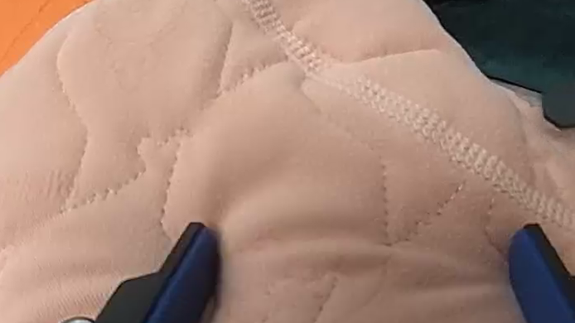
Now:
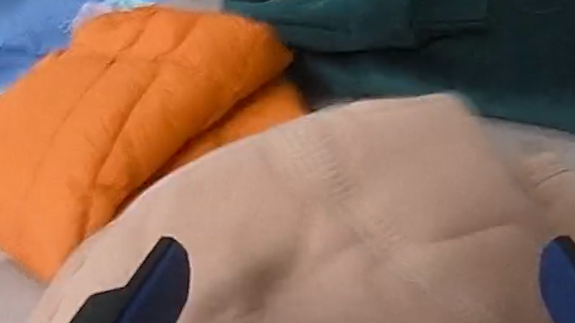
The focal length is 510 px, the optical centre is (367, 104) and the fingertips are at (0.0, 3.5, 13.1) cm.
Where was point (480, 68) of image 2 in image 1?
[479, 29]
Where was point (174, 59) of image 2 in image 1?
out of view
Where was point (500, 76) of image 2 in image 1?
[502, 36]
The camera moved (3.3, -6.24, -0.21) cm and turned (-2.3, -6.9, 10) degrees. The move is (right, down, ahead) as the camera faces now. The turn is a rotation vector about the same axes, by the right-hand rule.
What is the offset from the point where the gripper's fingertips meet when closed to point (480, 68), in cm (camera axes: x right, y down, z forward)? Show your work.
Match in image 1: (479, 29)
Lens distortion: small
Without the rotation = (479, 29) rotated by (2.3, 6.9, -10) degrees = (529, -19)
Disparity in y = -19 − 68 = -87 px
Pixels from centre = -19 − 104 = -123 px
Depth = (focal length × move down − pixels from centre × move ahead) / disparity = (510 × (-6.24) − (-123) × (-0.21)) / (-87) = (-3182.4 − 25.83) / (-87) = -3208.23 / (-87) = 36.9 cm
Right of the camera ≈ 8.4 cm
Down from the camera ≈ -2.7 cm
From the fingertips = (right, down, depth) − fingertips = (8.4, -2.7, 36.9) − (0.0, 3.5, 13.1) = (8.4, -6.2, 23.8) cm
Is that point where the fingertips would close? no
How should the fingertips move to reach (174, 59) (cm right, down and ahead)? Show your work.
Match in image 1: out of view, so can't triangulate
Estimated depth ≈ 33.2 cm
Right of the camera ≈ -13.3 cm
Down from the camera ≈ -3.1 cm
From the fingertips = (right, down, depth) − fingertips = (-13.3, -3.1, 33.2) − (0.0, 3.5, 13.1) = (-13.3, -6.6, 20.1) cm
Is that point where the fingertips would close? no
